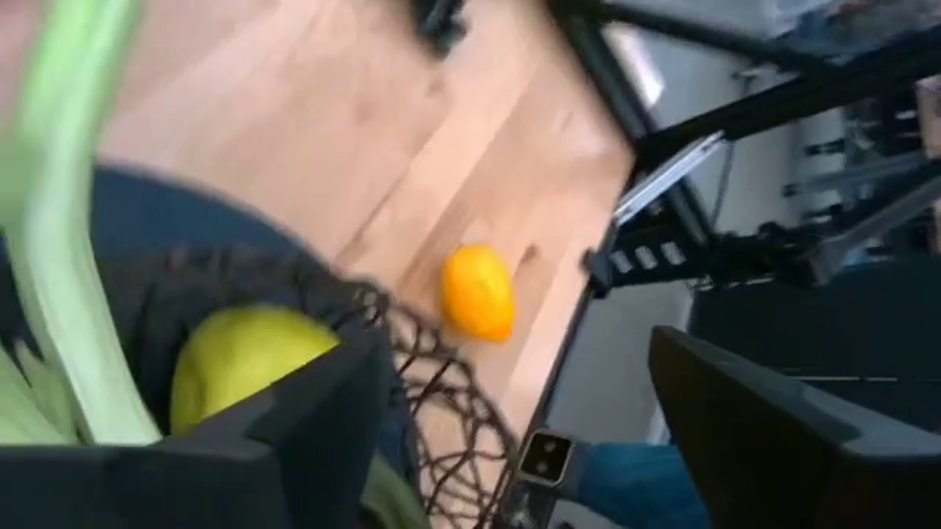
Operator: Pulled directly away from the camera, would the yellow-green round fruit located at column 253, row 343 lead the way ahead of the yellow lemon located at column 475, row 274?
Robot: no
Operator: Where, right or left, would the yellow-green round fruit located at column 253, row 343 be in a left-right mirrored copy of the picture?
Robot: right
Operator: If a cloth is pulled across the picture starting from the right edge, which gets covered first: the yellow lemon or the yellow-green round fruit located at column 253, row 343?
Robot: the yellow lemon
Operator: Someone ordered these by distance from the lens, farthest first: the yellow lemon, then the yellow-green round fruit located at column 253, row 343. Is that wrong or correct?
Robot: correct
